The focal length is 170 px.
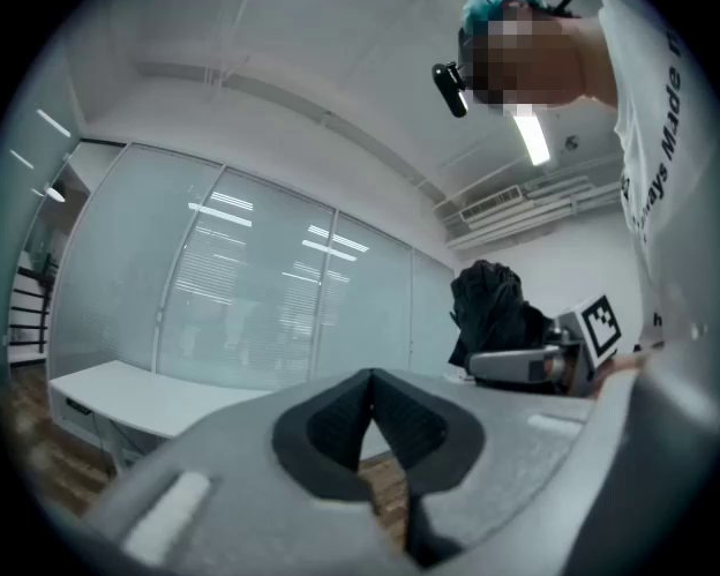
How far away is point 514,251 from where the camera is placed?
2.586 metres

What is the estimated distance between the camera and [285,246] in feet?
4.774

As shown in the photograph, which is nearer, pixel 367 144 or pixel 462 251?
pixel 367 144

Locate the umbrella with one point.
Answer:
[490,308]

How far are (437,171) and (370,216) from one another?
139.6cm

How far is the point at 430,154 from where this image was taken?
6.537ft

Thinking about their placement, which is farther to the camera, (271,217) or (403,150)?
(403,150)

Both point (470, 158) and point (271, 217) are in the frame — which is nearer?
point (271, 217)

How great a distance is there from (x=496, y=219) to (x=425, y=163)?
142.8 cm

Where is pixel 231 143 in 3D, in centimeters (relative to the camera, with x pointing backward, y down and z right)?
(-124.1, -149.7, -134.0)

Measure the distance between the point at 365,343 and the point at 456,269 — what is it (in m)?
2.319

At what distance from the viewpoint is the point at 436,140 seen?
1790 mm

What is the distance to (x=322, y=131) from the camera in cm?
187.4

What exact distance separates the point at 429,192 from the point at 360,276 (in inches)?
88.87

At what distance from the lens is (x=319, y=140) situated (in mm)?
1820

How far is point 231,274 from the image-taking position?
1.186m

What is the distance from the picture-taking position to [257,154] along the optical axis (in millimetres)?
1390

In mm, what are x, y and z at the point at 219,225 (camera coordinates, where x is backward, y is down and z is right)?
(-1172, -515, -1166)
